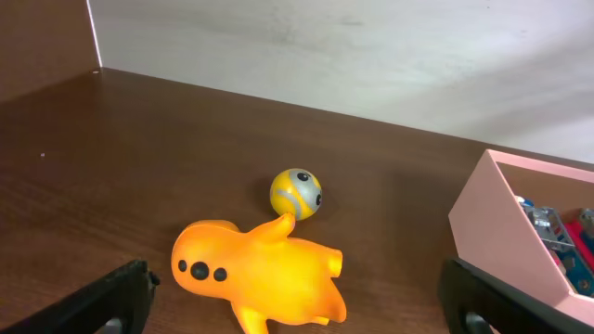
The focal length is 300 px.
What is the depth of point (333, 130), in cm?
55.3
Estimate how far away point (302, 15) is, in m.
0.533
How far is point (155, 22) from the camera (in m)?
0.592
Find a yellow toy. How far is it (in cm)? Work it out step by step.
Pixel: (266, 270)
Edge pixels: (177, 282), (340, 268)
Apparent size = sqrt((340 - 177)^2 + (282 - 268)^2) = 164 px
Physical size ≈ 12.4 cm
Depth = focal length * physical size / apparent size = 300 * 12.4 / 164 = 22.7 cm
